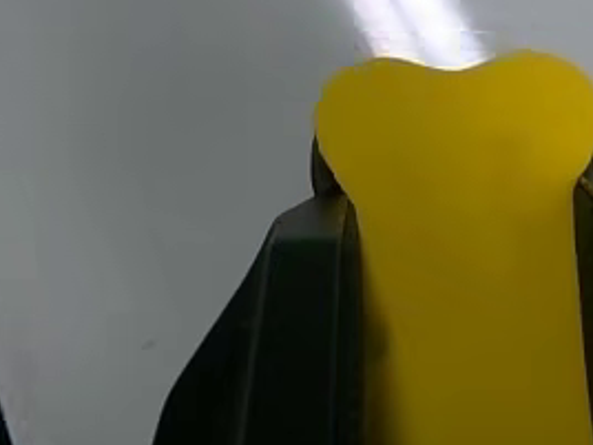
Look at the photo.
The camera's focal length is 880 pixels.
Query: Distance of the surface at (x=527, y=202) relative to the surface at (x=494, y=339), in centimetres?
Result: ~1.5 centimetres.
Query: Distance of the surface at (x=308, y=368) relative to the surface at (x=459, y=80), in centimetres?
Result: ~4.3 centimetres.
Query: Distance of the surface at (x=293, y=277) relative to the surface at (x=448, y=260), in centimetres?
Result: ~2.2 centimetres.
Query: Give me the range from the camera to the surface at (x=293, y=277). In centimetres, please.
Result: ~7.6 centimetres.
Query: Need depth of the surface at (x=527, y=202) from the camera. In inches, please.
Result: ~3.6 inches.
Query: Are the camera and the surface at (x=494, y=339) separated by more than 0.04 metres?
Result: Yep.
